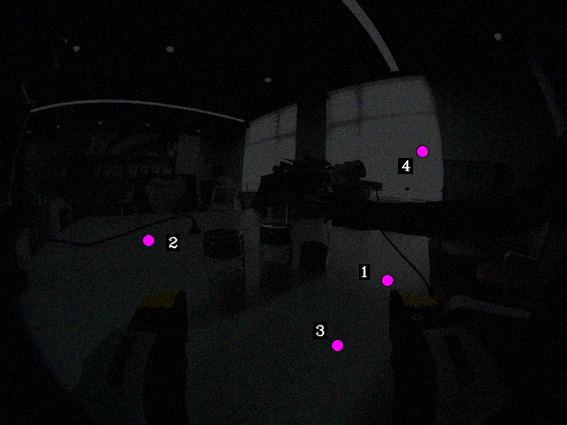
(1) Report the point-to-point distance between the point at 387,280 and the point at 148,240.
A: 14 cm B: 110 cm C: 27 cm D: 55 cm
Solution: D
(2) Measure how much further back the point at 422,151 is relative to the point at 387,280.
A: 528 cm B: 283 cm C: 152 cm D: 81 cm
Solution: C
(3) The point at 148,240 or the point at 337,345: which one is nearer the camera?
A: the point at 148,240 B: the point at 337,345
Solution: B
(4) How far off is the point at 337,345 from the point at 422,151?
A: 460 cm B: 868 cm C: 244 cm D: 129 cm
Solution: C
